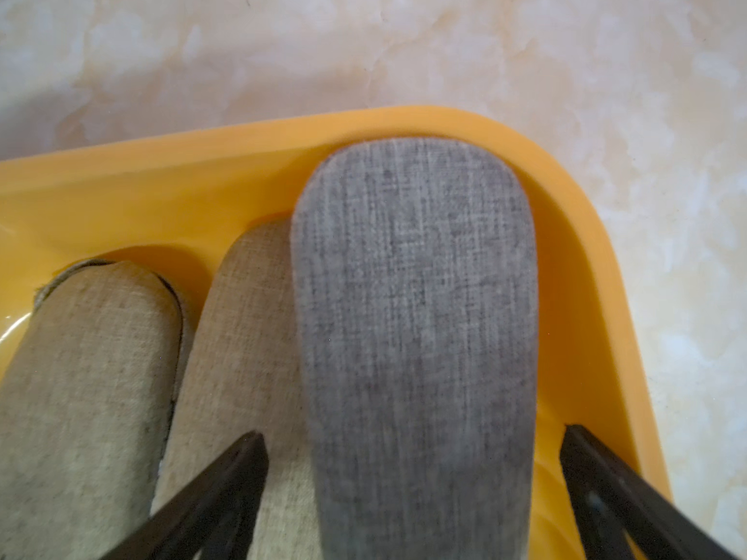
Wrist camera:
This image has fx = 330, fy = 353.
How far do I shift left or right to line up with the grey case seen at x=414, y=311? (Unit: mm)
1 mm left.

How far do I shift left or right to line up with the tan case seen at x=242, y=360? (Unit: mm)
58 mm left.

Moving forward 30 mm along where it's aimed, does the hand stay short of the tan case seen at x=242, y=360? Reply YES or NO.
NO.

